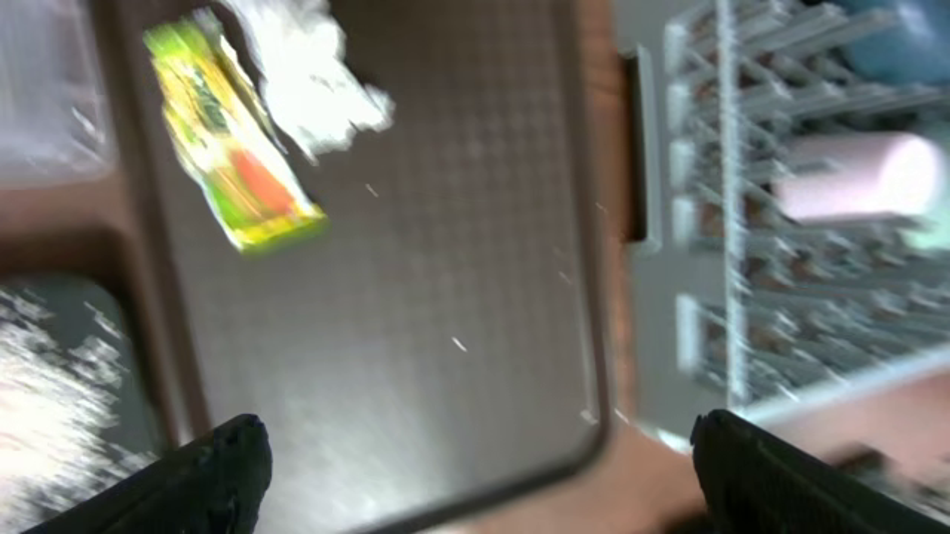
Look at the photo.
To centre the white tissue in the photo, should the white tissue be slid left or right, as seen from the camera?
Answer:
right
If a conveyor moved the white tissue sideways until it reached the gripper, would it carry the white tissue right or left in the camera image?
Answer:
right
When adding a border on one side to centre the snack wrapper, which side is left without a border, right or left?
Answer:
right
